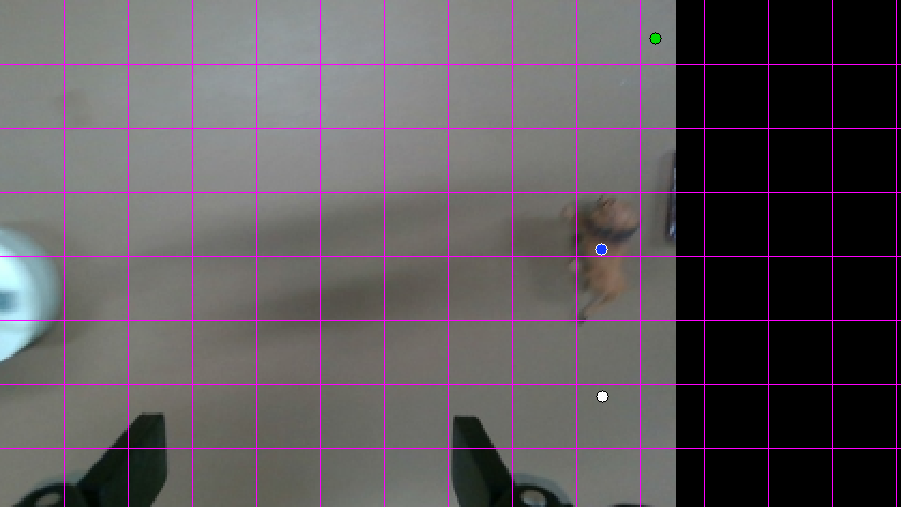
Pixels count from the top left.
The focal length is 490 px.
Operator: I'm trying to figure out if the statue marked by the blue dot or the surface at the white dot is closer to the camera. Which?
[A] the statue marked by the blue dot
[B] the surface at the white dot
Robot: [A] the statue marked by the blue dot
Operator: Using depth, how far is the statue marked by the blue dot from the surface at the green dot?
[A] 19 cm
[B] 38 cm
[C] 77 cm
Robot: [A] 19 cm
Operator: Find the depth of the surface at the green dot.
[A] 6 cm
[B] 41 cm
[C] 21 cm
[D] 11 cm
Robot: [B] 41 cm
